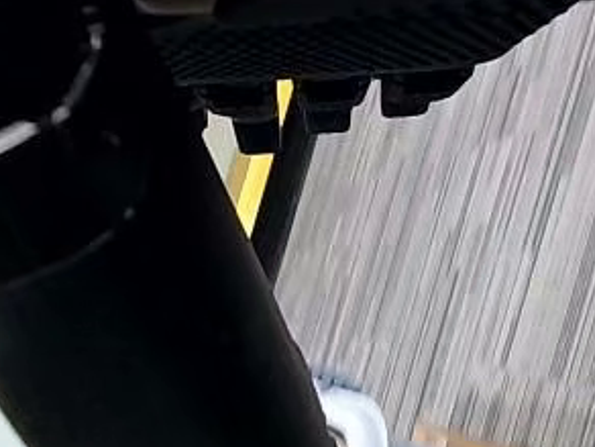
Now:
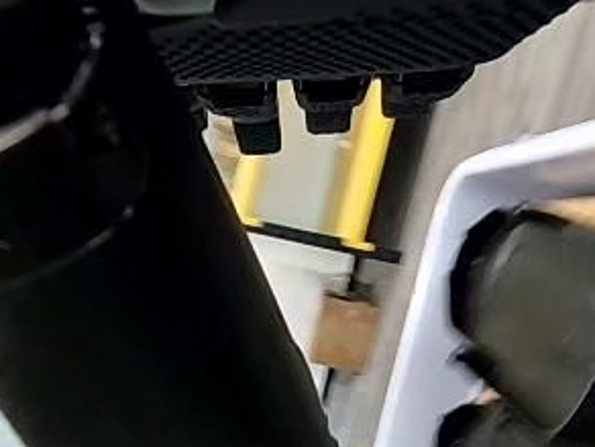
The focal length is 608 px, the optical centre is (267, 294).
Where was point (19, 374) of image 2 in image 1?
on the gripper
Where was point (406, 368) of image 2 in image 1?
out of view
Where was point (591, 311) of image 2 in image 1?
out of view
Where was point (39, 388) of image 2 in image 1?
on the gripper
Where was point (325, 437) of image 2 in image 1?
on the gripper
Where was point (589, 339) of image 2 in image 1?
out of view
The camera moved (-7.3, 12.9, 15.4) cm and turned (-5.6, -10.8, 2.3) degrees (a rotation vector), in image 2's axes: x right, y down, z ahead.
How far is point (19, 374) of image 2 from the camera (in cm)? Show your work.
Match in image 1: it moves with the camera, so can't triangulate
Depth by eye ~ 6.2 cm
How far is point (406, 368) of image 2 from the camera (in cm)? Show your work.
Match in image 1: out of view, so can't triangulate
Depth by eye ~ 63.3 cm
